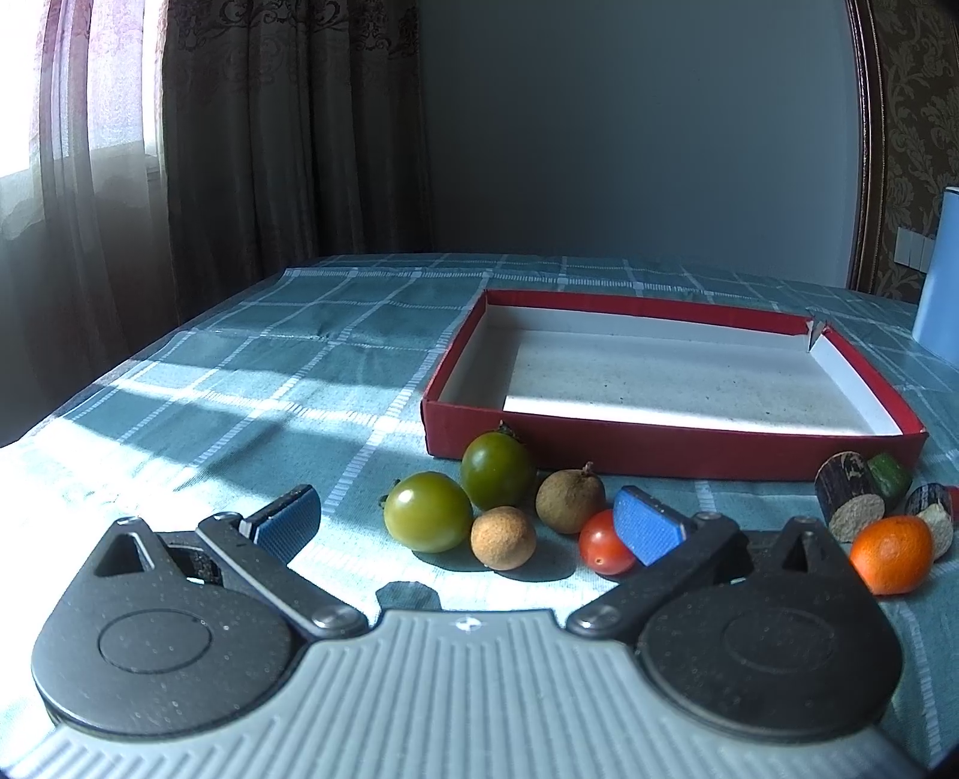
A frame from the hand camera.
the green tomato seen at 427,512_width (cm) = 3.5
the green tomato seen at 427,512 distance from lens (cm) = 16.4
